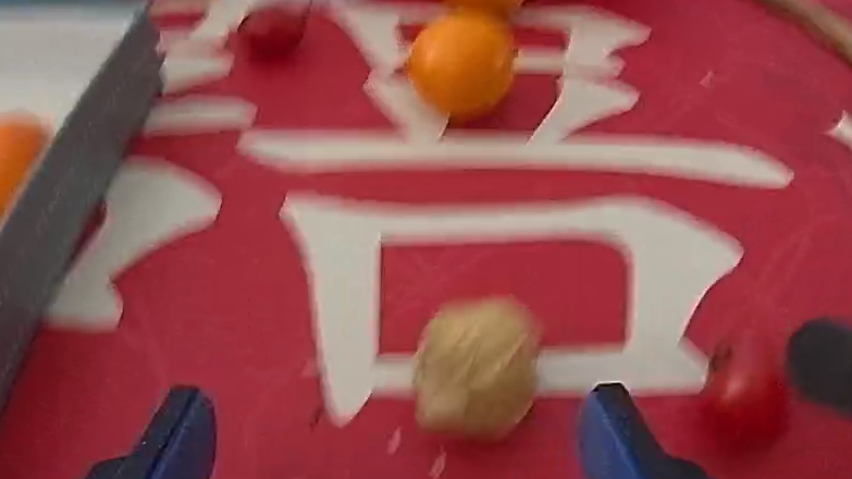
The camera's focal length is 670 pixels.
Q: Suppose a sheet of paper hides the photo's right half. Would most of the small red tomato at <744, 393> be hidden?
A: yes
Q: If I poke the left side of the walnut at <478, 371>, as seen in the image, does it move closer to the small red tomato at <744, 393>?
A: yes
